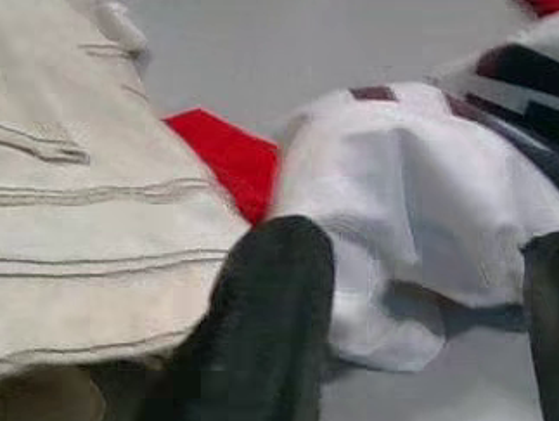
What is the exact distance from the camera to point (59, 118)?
0.900 feet

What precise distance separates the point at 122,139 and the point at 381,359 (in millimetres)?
126

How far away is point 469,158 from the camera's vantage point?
0.210 metres

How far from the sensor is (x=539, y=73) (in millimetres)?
274

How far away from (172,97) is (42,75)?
156 millimetres

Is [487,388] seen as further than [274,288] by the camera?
Yes

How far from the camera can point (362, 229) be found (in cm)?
20.7

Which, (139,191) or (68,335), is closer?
(68,335)

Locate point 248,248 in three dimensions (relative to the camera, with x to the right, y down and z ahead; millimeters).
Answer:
(-4, 5, 89)

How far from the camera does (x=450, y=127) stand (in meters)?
0.218

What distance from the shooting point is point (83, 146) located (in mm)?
263

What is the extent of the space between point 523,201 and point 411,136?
45 millimetres

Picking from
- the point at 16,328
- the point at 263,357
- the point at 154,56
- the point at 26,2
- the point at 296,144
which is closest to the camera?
the point at 263,357

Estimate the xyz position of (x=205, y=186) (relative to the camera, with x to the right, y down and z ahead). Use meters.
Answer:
(-0.025, -0.008, 0.249)

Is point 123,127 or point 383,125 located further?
point 123,127

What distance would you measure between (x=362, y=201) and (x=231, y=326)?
0.459ft

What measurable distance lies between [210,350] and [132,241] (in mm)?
151

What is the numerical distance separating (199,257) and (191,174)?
4.4cm

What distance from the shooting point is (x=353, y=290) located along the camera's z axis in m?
0.211

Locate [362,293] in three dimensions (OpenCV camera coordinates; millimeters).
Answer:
(26, 25, 212)

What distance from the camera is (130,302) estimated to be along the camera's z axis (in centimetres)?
19.5

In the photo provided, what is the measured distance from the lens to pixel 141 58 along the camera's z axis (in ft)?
1.655

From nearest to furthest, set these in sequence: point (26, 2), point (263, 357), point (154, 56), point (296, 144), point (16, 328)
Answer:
point (263, 357)
point (16, 328)
point (296, 144)
point (26, 2)
point (154, 56)
